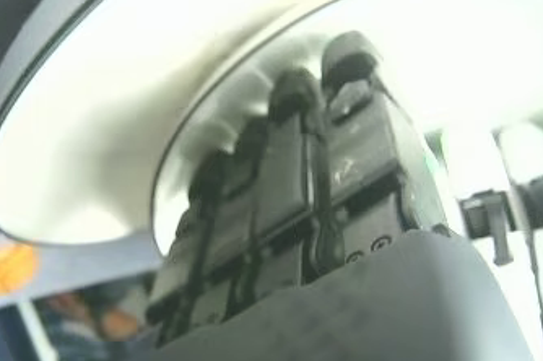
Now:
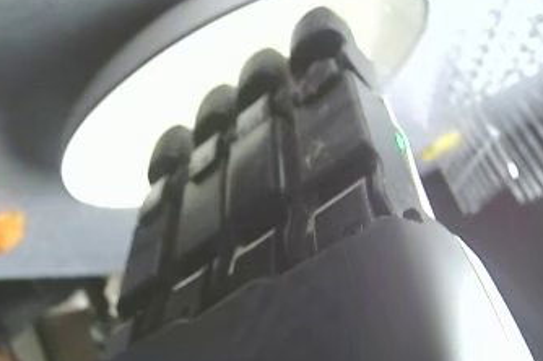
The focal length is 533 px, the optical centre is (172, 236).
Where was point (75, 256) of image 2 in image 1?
[129, 258]
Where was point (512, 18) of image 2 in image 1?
out of view
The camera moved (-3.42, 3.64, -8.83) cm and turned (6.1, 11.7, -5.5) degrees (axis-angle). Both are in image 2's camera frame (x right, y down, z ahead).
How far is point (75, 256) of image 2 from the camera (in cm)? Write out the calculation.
Match in image 1: (129, 258)
Lens distortion: small
With the camera's turn undone = (129, 258) rotated by (-6.1, -11.7, 5.5) degrees = (10, 308)
Shift in x = 10 - 75 = -65 px
Pixels from centre = 10 - 172 = -162 px
Depth = (focal length * move right - pixels from centre * move ahead) / shift = (533 * (-3.42) - (-162) * (-8.83)) / (-65) = (-1822.86 - 1430.46) / (-65) = -3253.32 / (-65) = 50.1 cm
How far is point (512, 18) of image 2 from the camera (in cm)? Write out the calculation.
Match in image 1: out of view, so can't triangulate
Estimated depth ~ 37.8 cm
